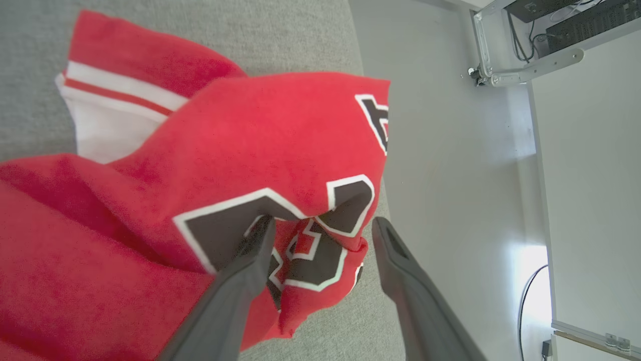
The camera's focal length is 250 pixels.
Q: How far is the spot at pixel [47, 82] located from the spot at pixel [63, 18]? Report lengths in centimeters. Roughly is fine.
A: Somewhere around 4 cm.
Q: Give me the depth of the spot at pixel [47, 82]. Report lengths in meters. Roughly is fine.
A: About 0.12 m from the camera.
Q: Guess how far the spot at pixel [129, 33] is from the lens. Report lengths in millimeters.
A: The spot at pixel [129, 33] sits about 120 mm away.
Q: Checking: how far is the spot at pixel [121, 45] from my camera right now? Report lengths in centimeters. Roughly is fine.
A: Roughly 12 cm from the viewpoint.
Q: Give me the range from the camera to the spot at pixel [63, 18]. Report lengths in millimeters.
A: Its depth is about 121 mm.
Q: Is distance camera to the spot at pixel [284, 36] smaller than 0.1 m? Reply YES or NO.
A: NO
